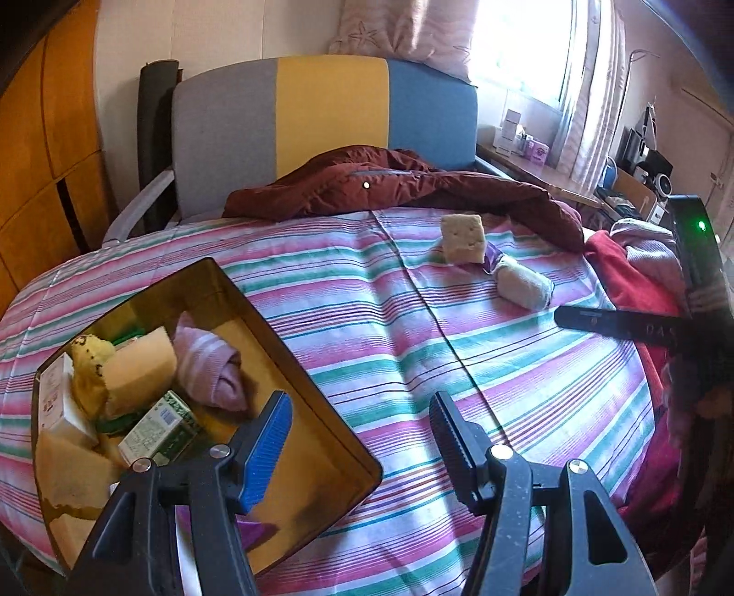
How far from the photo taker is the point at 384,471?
187 mm

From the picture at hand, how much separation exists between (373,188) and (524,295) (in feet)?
0.925

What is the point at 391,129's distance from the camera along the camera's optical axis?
806 mm

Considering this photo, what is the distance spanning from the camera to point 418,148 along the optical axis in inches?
33.92

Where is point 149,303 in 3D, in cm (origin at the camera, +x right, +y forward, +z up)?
(-22.7, 24.1, 1.8)

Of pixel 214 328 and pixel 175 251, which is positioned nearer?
pixel 214 328

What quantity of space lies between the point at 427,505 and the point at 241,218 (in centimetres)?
47.0

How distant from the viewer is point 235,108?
2.152 ft

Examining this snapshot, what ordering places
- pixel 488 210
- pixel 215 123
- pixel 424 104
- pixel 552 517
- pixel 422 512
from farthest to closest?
pixel 424 104 → pixel 215 123 → pixel 488 210 → pixel 422 512 → pixel 552 517

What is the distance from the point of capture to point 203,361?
0.196 metres

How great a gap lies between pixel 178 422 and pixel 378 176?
443 millimetres

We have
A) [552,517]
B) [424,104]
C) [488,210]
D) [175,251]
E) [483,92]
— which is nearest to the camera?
[552,517]

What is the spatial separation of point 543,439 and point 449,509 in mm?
111

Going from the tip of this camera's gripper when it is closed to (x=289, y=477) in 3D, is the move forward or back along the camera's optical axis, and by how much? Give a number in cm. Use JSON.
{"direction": "forward", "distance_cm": 5.2}

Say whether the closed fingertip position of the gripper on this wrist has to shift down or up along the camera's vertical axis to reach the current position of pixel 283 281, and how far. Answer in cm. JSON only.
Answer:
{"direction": "up", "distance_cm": 8.0}

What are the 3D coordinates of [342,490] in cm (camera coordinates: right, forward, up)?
(-1.3, 17.8, -12.3)

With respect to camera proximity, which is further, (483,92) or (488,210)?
(483,92)

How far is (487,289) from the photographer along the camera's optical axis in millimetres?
346

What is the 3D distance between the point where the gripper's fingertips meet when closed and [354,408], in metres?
0.100

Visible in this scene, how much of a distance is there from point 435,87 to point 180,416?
1150mm

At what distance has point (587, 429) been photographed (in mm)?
209

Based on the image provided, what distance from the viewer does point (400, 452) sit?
0.199 metres

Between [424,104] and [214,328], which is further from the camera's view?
[424,104]

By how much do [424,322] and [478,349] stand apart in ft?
0.211

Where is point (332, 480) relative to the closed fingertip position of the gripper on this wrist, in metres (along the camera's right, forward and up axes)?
(-0.020, 0.053, -0.083)

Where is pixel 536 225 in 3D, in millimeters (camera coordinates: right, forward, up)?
(368, 486, 200)

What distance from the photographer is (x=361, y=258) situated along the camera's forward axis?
1.249ft
